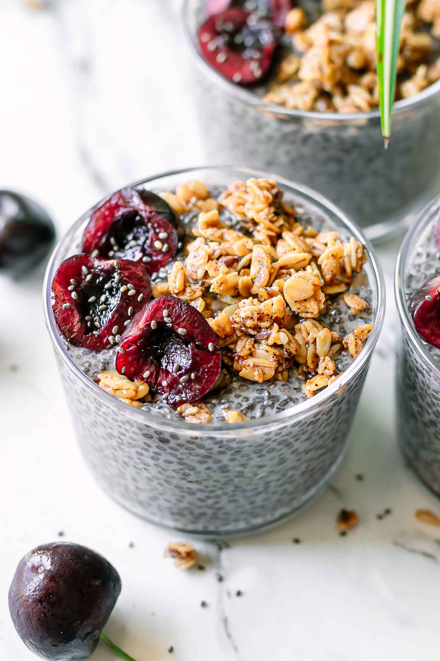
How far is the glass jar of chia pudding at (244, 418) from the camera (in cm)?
35.3
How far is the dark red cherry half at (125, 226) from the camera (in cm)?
36.5
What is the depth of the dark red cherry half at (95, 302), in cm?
35.2
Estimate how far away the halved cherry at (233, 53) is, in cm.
42.5
